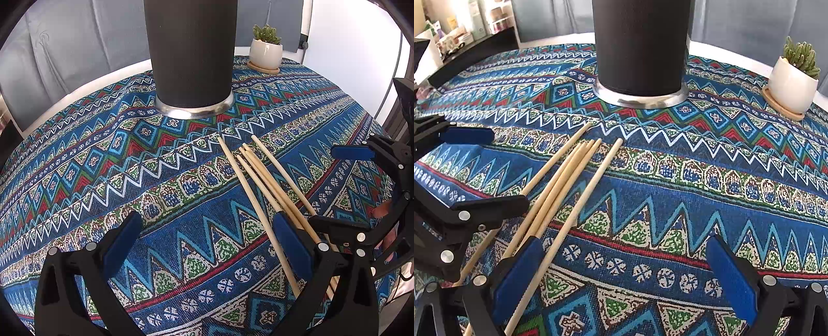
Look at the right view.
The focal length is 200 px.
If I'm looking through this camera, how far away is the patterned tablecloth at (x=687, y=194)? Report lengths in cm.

around 13.4cm

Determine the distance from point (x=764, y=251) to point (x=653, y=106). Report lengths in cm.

around 16.9cm

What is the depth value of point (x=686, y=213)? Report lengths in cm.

around 12.5cm

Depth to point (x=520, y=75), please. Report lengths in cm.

around 29.7cm

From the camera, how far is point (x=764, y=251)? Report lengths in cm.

around 10.2cm

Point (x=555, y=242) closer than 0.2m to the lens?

yes

